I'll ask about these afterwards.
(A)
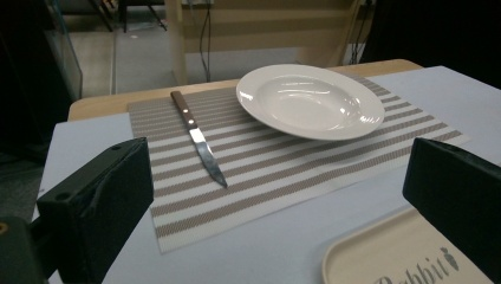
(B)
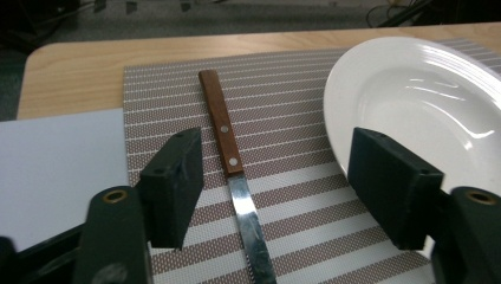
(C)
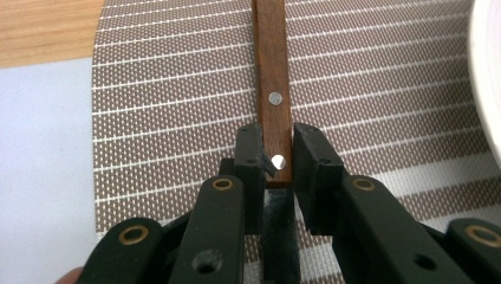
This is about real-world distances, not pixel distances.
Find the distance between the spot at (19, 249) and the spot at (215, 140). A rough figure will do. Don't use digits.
nine centimetres
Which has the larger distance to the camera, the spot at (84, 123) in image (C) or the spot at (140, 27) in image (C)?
the spot at (140, 27) in image (C)
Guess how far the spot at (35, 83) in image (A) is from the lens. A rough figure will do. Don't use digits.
one hundred twelve centimetres
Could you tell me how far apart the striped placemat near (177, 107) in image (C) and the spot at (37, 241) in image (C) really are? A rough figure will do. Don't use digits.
eight centimetres
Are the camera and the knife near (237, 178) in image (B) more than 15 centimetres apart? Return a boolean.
true
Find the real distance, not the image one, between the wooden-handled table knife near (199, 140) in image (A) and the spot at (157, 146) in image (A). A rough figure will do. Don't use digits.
five centimetres
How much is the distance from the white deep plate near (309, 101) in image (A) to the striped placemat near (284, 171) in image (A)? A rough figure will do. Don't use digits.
seventeen centimetres
